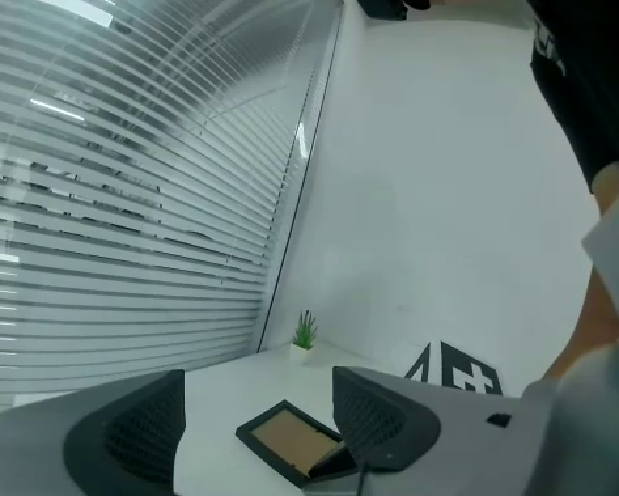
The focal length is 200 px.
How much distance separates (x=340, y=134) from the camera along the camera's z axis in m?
0.713

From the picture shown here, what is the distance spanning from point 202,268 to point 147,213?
144 millimetres

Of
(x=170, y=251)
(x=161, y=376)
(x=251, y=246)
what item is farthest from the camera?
(x=251, y=246)

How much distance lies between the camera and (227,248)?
38.7 centimetres

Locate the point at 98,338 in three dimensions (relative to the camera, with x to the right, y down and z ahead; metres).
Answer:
(-0.295, 0.123, 0.163)

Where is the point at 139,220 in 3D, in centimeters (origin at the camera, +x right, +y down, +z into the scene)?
(-24.5, -4.9, 22.4)

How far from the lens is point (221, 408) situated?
22.5 cm

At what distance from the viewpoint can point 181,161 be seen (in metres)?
0.273

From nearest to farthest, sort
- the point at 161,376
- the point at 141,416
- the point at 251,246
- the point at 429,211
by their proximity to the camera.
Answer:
1. the point at 141,416
2. the point at 161,376
3. the point at 251,246
4. the point at 429,211

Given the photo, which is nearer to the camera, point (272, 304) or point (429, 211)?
point (272, 304)

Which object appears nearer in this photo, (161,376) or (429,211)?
(161,376)

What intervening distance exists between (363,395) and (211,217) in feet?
1.205

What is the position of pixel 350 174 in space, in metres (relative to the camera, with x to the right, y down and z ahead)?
(0.159, -0.281, 0.759)

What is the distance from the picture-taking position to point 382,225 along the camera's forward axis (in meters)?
0.692

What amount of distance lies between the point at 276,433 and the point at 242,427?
0.050 m

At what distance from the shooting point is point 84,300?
0.151 metres

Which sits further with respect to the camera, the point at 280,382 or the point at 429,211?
the point at 429,211

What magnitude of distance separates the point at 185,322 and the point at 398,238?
666 millimetres

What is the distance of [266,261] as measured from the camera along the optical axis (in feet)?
1.691

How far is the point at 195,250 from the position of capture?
31.8 cm

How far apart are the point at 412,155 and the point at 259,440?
92.2 cm

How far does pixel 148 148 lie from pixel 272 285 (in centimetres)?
42.5

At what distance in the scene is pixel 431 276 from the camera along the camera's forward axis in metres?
0.613
